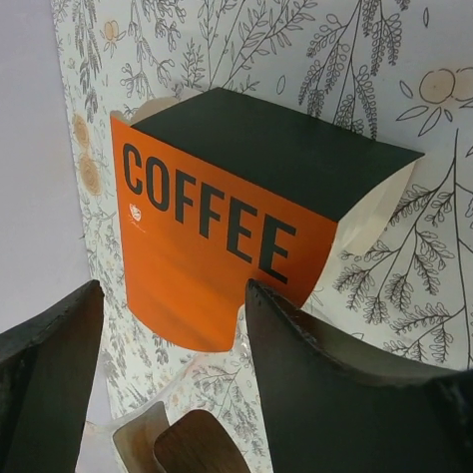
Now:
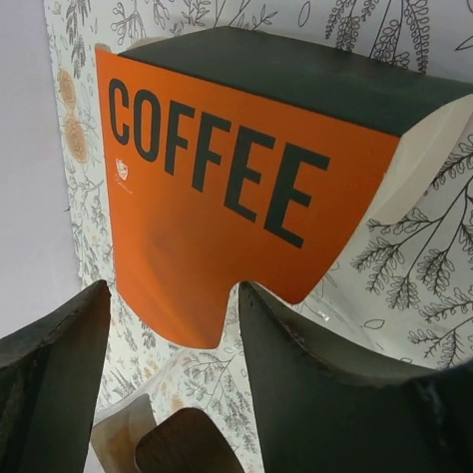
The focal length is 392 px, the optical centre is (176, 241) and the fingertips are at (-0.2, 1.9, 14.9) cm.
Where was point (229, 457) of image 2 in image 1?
[235, 455]
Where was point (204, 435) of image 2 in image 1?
[211, 433]
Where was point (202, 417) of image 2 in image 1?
[210, 419]
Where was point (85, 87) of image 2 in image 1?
[97, 130]
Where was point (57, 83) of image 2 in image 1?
[71, 125]
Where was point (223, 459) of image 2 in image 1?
[228, 454]
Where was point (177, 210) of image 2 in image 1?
[185, 247]
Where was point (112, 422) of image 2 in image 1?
[131, 427]
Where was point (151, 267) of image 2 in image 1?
[164, 293]
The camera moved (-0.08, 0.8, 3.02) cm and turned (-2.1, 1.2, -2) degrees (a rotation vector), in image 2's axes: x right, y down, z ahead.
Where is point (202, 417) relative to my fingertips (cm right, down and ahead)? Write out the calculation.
In image 1: (210, 419)
Lens distortion: small
Corrected for the turn = (210, 419) rotated by (2.1, -1.2, 2) degrees = (195, 403)
Disparity in y = 403 - 417 = -14 px
Pixels from centre = 403 - 241 = 162 px
Depth = (focal length * move down - pixels from centre * move ahead) / disparity = (392 * 0.8 - 162 * 3.02) / (-14) = (313.6 - 489.24) / (-14) = -175.64 / (-14) = 12.5 cm
Right of the camera = (x - centre x) * depth / focal length = (202 - 176) * 12.5 / 392 = 0.8 cm
Down from the camera = (y - centre y) * depth / focal length = (417 - 241) * 12.5 / 392 = 5.6 cm
Offset = (right, down, depth) - fingertips = (0.8, 5.6, 12.5) - (-0.2, 1.9, 14.9) = (1.0, 3.7, -2.4) cm
Between the fingers? maybe
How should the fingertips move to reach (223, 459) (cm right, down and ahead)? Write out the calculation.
In image 1: (228, 454)
Lens distortion: small
Corrected for the turn = (228, 454) rotated by (2.1, -1.2, 2) degrees = (212, 437)
Disparity in y = 437 - 459 = -22 px
Pixels from centre = 437 - 241 = 196 px
Depth = (focal length * move down - pixels from centre * move ahead) / disparity = (392 * 0.8 - 196 * 3.02) / (-22) = (313.6 - 591.92) / (-22) = -278.32 / (-22) = 12.7 cm
Right of the camera = (x - centre x) * depth / focal length = (223 - 176) * 12.7 / 392 = 1.5 cm
Down from the camera = (y - centre y) * depth / focal length = (459 - 241) * 12.7 / 392 = 7.1 cm
Offset = (right, down, depth) - fingertips = (1.5, 7.1, 12.7) - (-0.2, 1.9, 14.9) = (1.7, 5.2, -2.2) cm
Between the fingers? no
